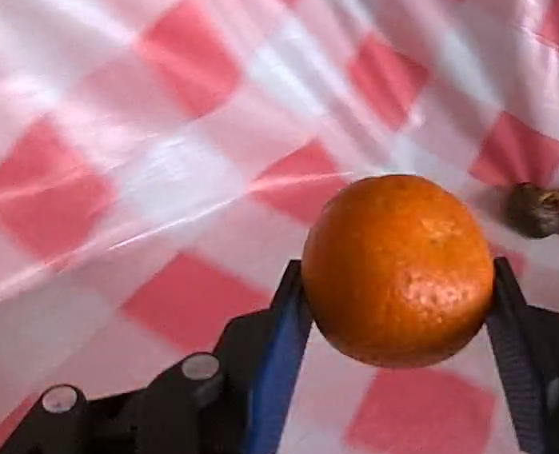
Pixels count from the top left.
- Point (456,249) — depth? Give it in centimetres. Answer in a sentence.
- The distance between the lens and point (456,249) is 9.9 centimetres.
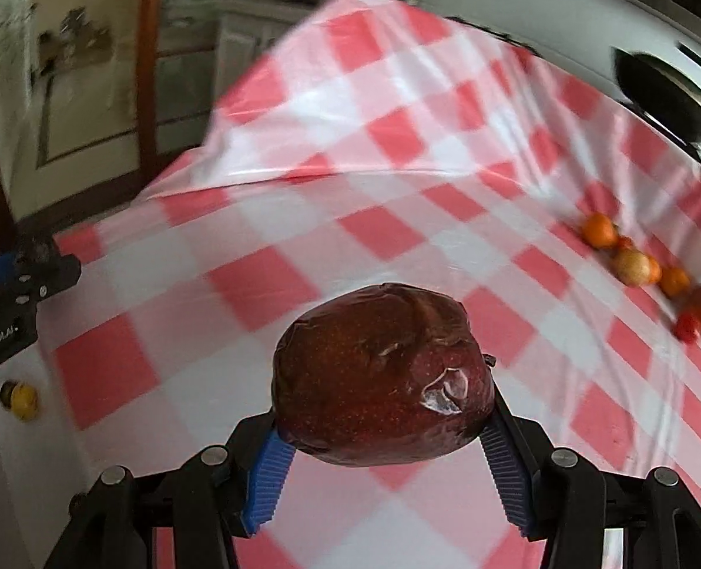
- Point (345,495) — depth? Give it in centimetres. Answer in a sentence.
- The distance between the lens and point (345,495) is 14.6 centimetres.
